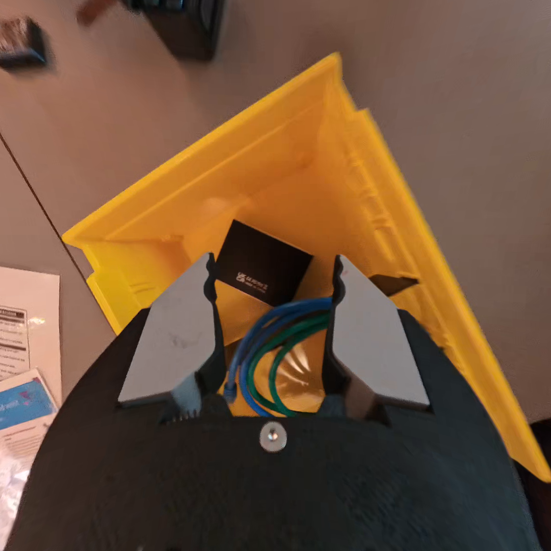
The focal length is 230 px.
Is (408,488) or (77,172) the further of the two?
(77,172)

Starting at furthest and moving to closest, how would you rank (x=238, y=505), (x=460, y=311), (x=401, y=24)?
(x=401, y=24)
(x=460, y=311)
(x=238, y=505)

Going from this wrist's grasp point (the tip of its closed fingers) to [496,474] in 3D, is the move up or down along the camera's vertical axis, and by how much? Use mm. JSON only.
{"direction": "down", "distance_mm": 56}

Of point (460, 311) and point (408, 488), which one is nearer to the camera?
point (408, 488)

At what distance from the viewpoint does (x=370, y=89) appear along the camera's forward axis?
0.22 meters

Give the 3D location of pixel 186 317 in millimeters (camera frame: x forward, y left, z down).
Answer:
(85, 33, 15)

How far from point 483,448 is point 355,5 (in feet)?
1.09

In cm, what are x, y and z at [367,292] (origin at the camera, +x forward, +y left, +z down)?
(9.8, -3.9, 0.7)

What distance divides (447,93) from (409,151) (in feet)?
0.19

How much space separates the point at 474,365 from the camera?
0.489 ft

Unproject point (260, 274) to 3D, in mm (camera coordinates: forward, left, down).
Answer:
(221, 14, -1)

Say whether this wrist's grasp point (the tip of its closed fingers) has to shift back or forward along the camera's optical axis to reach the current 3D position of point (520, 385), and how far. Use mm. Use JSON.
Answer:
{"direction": "forward", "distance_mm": 79}

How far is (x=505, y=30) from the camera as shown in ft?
0.66

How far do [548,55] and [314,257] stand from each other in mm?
262

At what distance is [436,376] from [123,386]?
0.09 m

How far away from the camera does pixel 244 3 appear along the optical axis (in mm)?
225

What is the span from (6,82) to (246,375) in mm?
424

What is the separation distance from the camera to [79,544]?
0.04 m

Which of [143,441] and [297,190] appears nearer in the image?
[143,441]

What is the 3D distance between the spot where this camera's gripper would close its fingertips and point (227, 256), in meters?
0.09

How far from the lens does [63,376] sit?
0.987ft

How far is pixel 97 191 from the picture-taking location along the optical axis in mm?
267

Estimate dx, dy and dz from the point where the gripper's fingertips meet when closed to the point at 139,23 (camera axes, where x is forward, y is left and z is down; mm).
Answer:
(88, 141, -247)

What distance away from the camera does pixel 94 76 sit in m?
0.25

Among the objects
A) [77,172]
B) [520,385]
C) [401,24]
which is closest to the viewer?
[401,24]

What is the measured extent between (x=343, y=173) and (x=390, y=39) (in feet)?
0.48

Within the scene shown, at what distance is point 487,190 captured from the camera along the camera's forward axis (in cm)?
21.6
